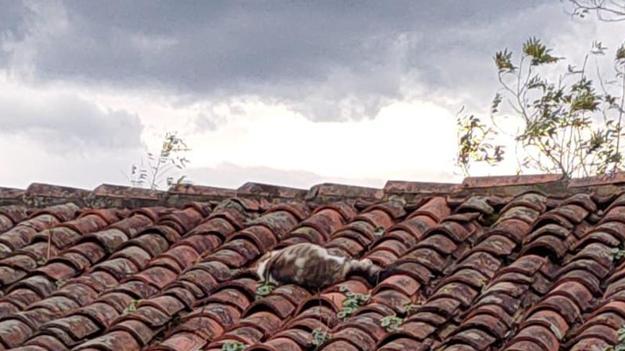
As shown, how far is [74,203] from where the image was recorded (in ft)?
29.7

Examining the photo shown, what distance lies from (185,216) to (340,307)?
7.65 feet

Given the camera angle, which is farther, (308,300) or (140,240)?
(140,240)

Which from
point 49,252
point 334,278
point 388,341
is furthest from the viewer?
point 49,252

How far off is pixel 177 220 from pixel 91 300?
1.39 meters

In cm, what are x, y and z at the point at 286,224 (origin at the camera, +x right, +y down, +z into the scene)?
(-19, 36, 759)

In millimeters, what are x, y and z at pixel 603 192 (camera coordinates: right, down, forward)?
(2070, 118, 7392)

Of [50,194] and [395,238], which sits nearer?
[395,238]

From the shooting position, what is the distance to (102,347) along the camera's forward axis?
5.69 metres

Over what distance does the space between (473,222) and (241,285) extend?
5.68ft

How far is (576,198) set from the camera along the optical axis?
712 centimetres

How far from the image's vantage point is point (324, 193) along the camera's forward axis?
27.3 feet

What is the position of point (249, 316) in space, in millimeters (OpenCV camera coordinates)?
(-364, 820, 6003)

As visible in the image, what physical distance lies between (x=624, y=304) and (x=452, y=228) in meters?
1.70

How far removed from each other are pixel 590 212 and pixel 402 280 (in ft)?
5.24

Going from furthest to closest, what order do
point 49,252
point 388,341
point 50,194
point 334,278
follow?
point 50,194 > point 49,252 > point 334,278 > point 388,341

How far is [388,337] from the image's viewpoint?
5.39 m

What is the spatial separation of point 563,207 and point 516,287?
1353 mm

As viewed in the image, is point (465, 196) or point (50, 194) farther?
point (50, 194)

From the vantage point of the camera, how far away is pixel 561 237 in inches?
254

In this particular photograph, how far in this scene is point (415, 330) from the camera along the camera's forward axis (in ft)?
17.8

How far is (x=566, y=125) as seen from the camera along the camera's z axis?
14.3 metres

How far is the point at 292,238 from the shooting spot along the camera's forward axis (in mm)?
7219
